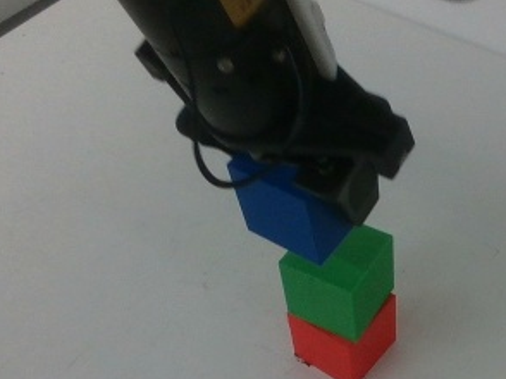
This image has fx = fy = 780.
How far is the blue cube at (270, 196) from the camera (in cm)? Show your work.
Physical size ≈ 6.9 cm
Endpoints: (233, 159), (328, 254)
Apparent size = √((328 − 233)² + (254 − 159)²) = 134 px
Depth = focal length × physical size / apparent size = 780 × 6.9 / 134 = 40.2 cm
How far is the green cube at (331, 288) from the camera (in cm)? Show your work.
Physical size ≈ 6.6 cm
Endpoints: (287, 297), (393, 276)
Apparent size = √((393 − 287)² + (297 − 276)²) = 108 px
Depth = focal length × physical size / apparent size = 780 × 6.6 / 108 = 47.7 cm
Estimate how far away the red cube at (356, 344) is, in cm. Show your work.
Physical size ≈ 6.7 cm
Endpoints: (297, 355), (395, 337)
Apparent size = √((395 − 297)² + (355 − 337)²) = 100 px
Depth = focal length × physical size / apparent size = 780 × 6.7 / 100 = 52.3 cm
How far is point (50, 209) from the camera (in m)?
0.628
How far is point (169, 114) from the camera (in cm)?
68.8
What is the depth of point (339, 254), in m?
0.456
